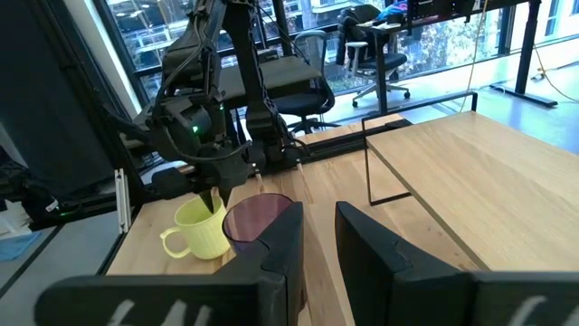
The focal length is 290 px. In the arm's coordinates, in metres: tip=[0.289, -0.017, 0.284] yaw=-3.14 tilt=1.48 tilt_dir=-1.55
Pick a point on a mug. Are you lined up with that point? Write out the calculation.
Mug: at (200, 230)
Where the gripper would land if lowered vertically: below the picture
Gap right in the picture ≈ -0.211 m
Gap up in the picture ≈ 0.290 m
Picture right, in the arm's axes = (cos(yaw), sin(yaw)) = (cos(-3.14), sin(-3.14)) = (-1.000, -0.002)
Picture up, in the arm's axes = (-sin(yaw), cos(yaw)) = (0.002, -1.000)
Move = gap right × picture right + gap up × picture up = -0.211 × (-1.000, -0.002) + 0.290 × (0.002, -1.000) = (0.212, -0.290) m
Goal = tip + move = (0.289, -0.017) + (0.212, -0.290) = (0.501, -0.307) m
Distance to move = √(0.212² + (-0.290)²) = 0.359 m
Lined up (within 0.02 m)? 0.359 ≥ 0.02, so no
